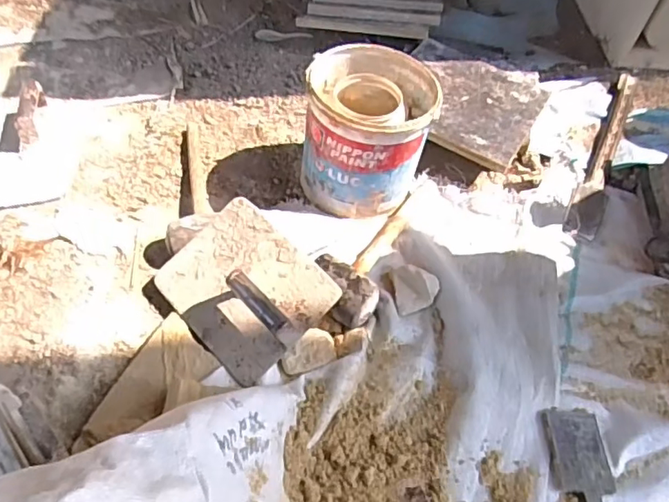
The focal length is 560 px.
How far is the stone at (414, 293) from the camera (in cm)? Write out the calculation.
Endpoints: (409, 264), (409, 314)
True size ≈ 7.0 cm
Size in the image = 314 - 264 = 50 px
Depth = focal length × true size / size in the image = 560 × 7.0 / 50 = 78.4 cm
